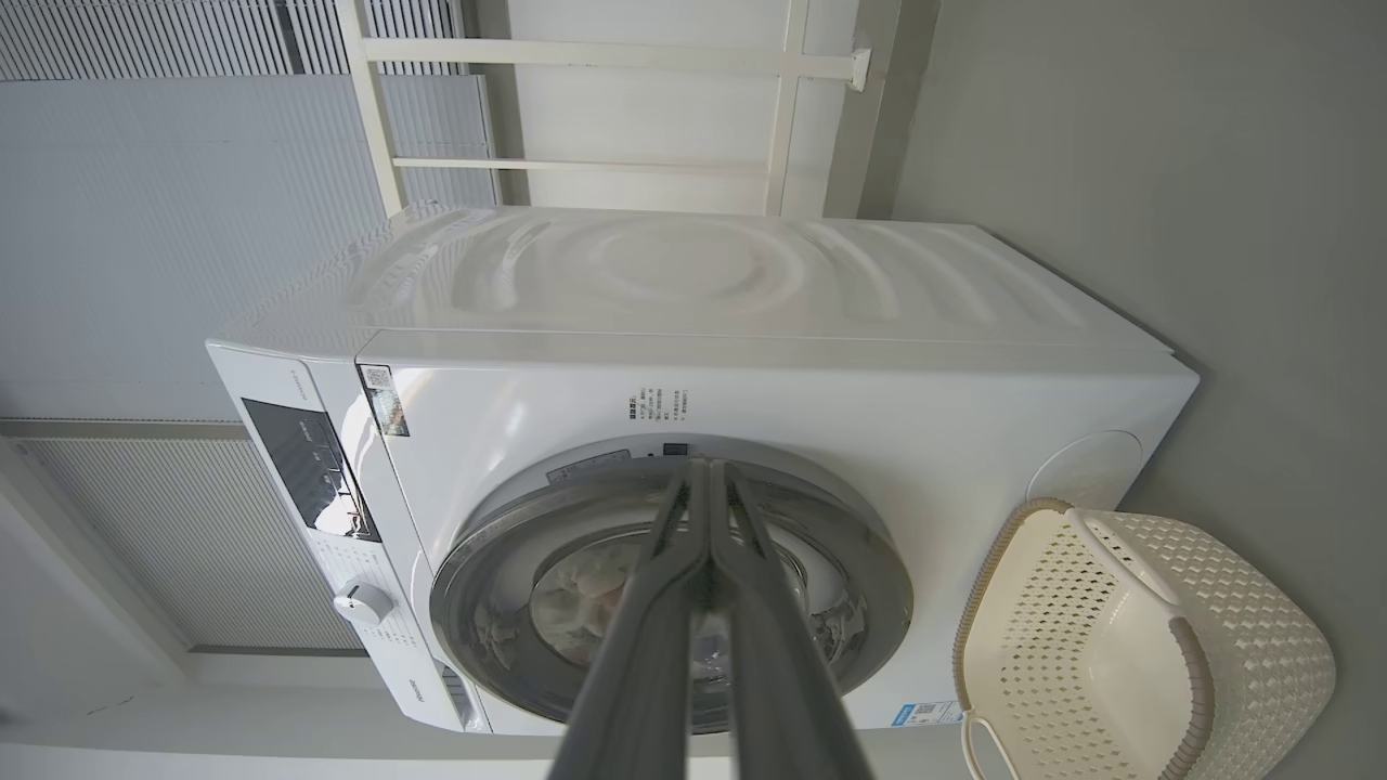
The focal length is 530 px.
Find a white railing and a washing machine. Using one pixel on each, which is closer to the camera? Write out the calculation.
White railing: at (787, 63), depth ≈ 98.2 cm
Washing machine: at (483, 380), depth ≈ 38.4 cm
Depths: 38.4 < 98.2
Answer: washing machine
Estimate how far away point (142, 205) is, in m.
1.10
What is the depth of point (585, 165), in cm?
111.5
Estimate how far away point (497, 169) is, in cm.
113.7
